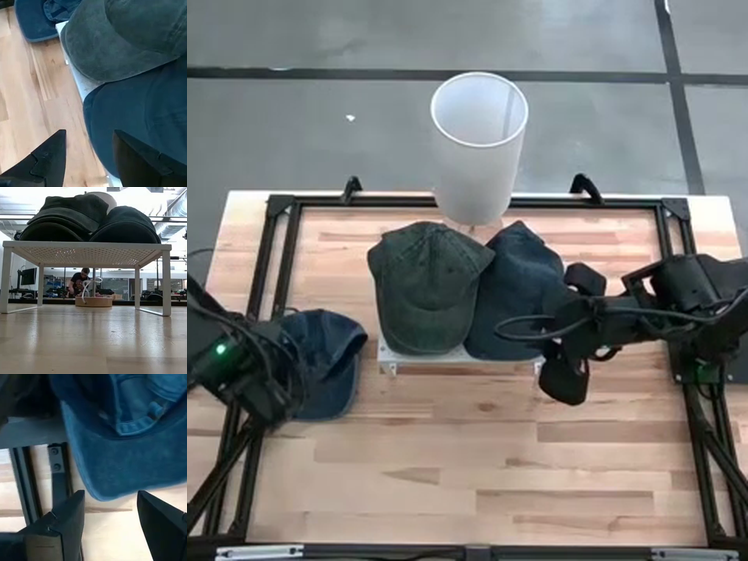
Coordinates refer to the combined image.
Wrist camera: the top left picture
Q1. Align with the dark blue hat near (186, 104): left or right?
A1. right

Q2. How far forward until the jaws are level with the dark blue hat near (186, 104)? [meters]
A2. 0.079

